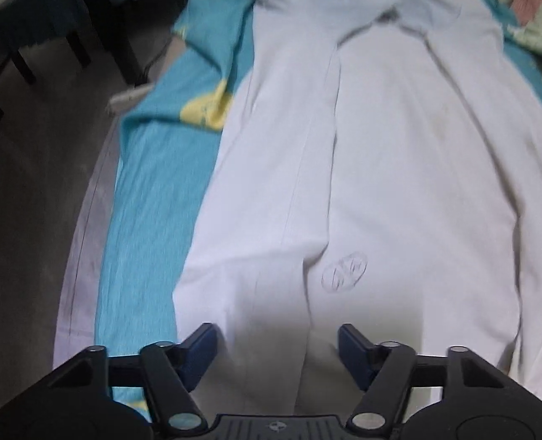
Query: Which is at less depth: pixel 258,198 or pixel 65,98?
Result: pixel 258,198
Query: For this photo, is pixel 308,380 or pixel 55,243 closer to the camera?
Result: pixel 308,380
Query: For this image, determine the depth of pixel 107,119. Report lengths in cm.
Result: 80.8
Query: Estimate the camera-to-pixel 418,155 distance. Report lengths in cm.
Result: 22.4
